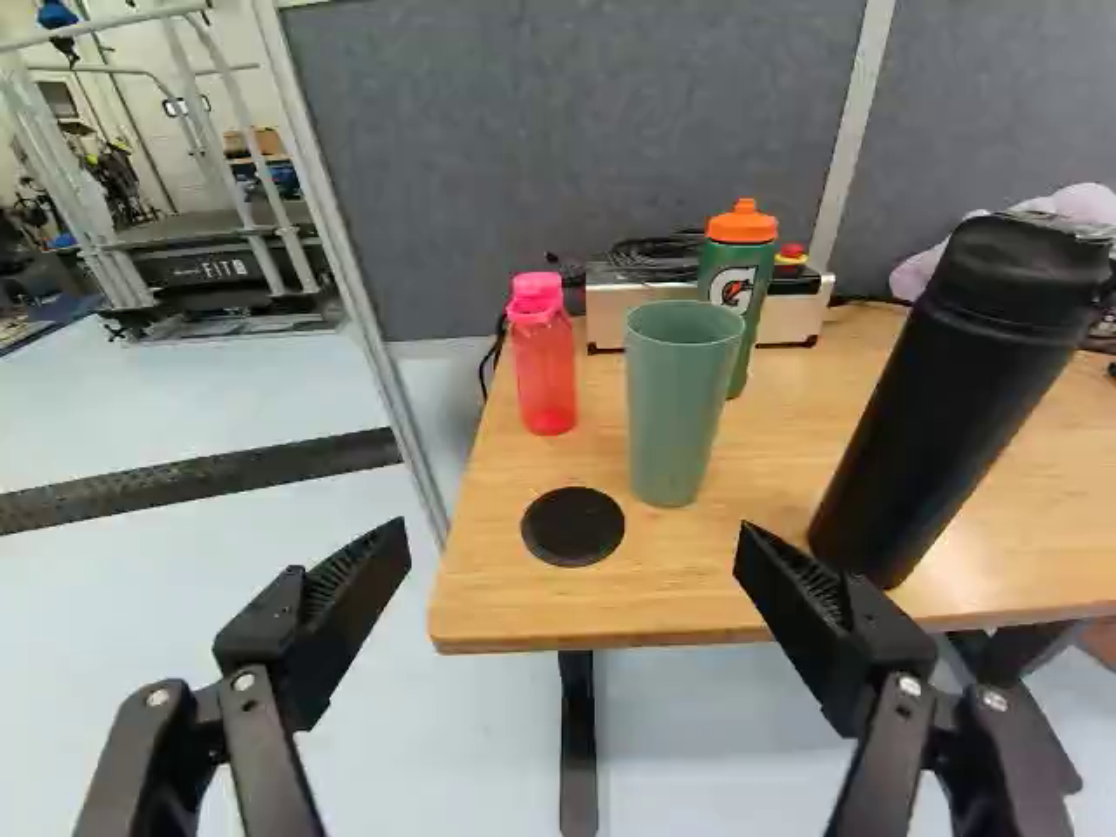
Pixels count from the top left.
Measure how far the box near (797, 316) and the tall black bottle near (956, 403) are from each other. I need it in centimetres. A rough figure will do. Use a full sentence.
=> The Euclidean distance from the box near (797, 316) to the tall black bottle near (956, 403) measures 43 centimetres.
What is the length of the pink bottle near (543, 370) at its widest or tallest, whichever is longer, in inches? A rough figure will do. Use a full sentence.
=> Judging from the image, the pink bottle near (543, 370) is about 7 inches long.
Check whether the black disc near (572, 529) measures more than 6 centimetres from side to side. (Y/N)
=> Y.
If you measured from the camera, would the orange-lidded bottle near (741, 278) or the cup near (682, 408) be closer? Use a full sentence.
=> Comparing the orange-lidded bottle near (741, 278) and the cup near (682, 408), the smaller distance from the camera belongs to the cup.
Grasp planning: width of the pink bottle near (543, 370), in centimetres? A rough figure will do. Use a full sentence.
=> The pink bottle near (543, 370) is approximately 6 centimetres in width.
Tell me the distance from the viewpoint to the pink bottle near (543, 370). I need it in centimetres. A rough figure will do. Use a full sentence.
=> The depth of the pink bottle near (543, 370) is 44 centimetres.
